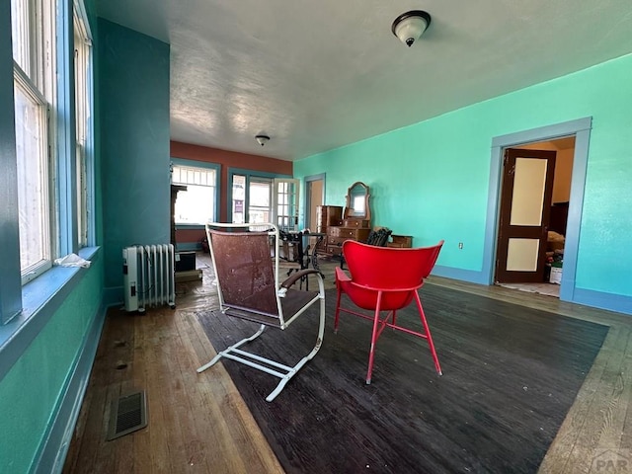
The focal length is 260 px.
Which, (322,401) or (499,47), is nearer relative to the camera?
(322,401)

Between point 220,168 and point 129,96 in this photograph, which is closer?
point 129,96

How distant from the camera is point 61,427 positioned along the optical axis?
3.44ft

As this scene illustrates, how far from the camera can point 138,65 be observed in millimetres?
2693

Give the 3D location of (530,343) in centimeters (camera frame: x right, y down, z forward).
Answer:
(175, 87, 214)

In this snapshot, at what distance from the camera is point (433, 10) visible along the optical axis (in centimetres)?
224

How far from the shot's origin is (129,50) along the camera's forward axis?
265cm

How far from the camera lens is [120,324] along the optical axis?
2270 mm

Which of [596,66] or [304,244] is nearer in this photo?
[596,66]

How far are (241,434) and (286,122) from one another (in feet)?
16.5

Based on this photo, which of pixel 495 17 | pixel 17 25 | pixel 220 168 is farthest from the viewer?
pixel 220 168

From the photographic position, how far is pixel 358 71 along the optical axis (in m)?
3.22

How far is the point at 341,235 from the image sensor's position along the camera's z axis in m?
6.01

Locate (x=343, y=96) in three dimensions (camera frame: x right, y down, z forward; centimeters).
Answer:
(41, -210, 393)

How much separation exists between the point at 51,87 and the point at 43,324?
1324 mm

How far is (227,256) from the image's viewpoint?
61.1 inches

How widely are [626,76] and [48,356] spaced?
5195mm

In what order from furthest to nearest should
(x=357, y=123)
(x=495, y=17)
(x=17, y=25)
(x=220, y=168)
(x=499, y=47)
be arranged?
1. (x=220, y=168)
2. (x=357, y=123)
3. (x=499, y=47)
4. (x=495, y=17)
5. (x=17, y=25)

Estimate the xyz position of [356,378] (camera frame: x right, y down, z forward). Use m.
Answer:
(0.25, 0.87, 1.61)

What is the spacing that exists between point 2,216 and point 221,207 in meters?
6.92

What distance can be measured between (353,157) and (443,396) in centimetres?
566

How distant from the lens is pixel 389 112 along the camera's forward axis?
4469 millimetres

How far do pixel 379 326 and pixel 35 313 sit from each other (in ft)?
7.43
